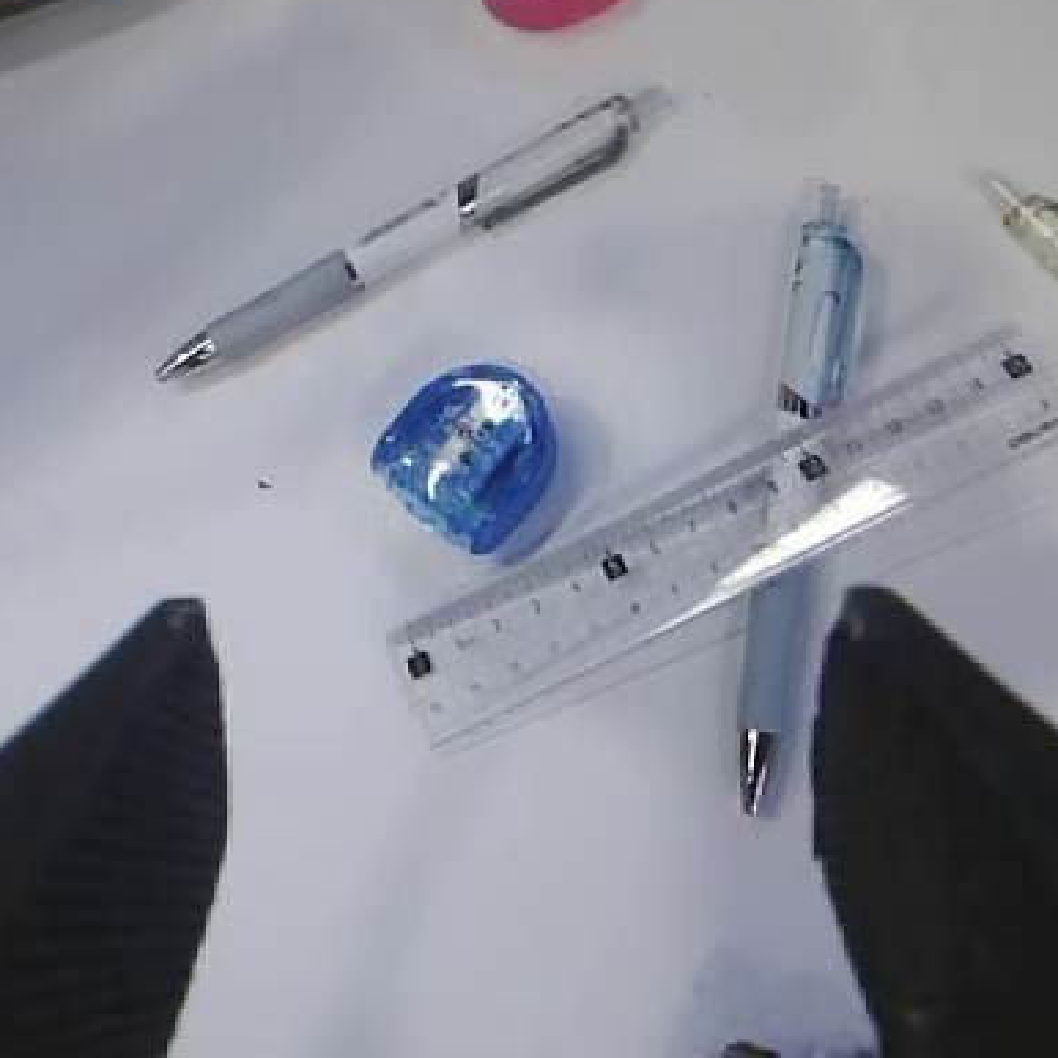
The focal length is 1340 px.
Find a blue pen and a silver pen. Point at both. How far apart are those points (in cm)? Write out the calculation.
Blue pen: at (826, 269), depth ≈ 32.3 cm
Silver pen: at (582, 146), depth ≈ 34.7 cm
Difference across the image ≈ 6.6 cm
Depth difference = 34.7 − 32.3 = 2.4 cm
Distance = √(difference across the image² + depth difference²) = √(6.6² + 2.4²) = 7.0 cm
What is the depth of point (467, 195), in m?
0.345
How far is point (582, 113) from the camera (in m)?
0.360
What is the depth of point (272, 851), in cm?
29.5
